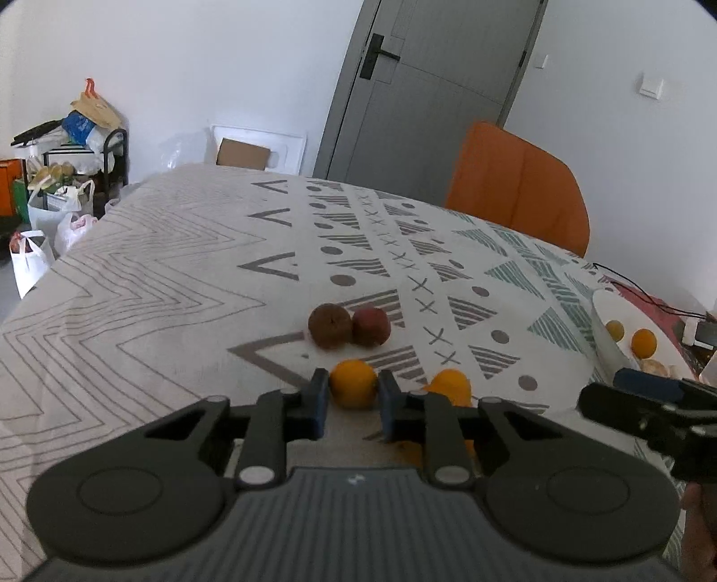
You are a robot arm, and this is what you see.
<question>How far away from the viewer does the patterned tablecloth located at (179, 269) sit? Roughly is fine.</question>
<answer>~21 cm</answer>
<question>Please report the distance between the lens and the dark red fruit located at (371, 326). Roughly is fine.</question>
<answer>~20 cm</answer>
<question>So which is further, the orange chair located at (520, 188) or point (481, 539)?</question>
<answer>the orange chair located at (520, 188)</answer>
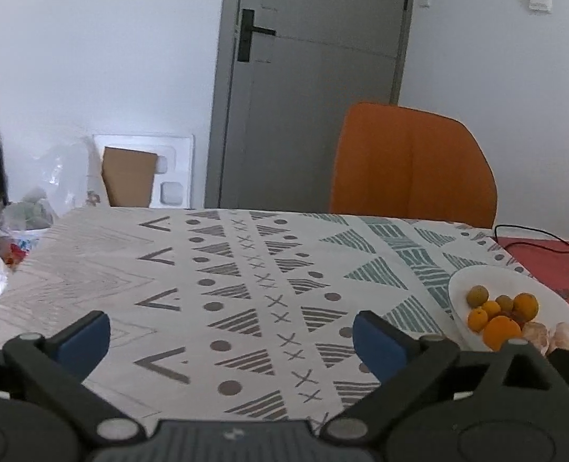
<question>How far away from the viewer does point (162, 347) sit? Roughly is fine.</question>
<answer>~31 cm</answer>
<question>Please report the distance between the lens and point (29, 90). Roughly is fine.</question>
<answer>~138 cm</answer>
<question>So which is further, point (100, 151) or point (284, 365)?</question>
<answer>point (100, 151)</answer>
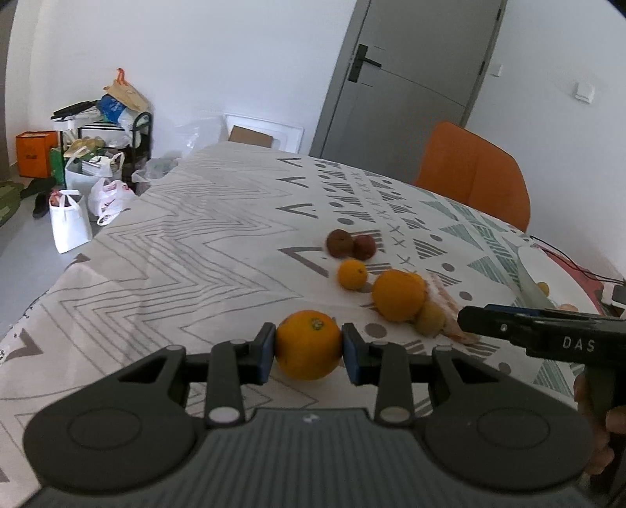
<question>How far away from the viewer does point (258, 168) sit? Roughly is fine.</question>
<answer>~39 cm</answer>
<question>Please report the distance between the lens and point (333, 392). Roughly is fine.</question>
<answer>~16 cm</answer>
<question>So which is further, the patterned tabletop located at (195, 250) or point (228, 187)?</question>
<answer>point (228, 187)</answer>
